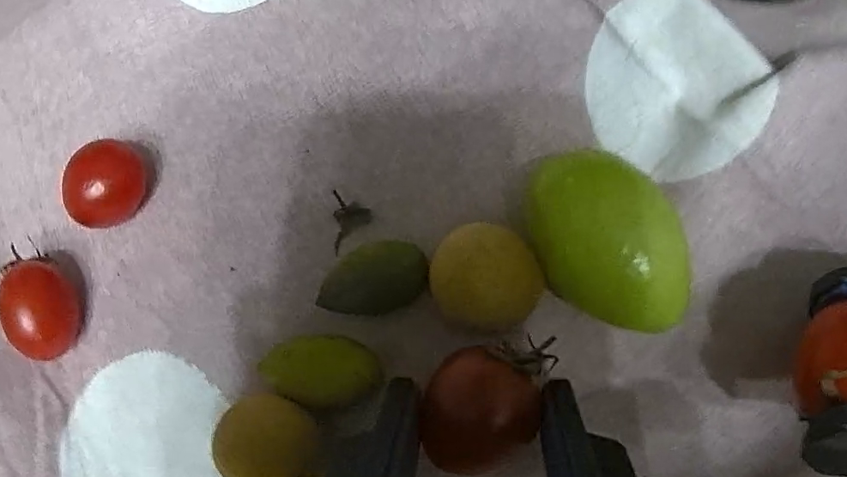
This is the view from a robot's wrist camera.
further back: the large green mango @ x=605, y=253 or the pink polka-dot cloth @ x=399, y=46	pink polka-dot cloth
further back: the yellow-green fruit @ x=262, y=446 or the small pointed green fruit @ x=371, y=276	small pointed green fruit
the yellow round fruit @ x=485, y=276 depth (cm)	12
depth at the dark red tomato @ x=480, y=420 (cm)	11
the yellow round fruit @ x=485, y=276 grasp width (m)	0.03
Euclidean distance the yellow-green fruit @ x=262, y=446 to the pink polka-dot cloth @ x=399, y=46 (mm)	126
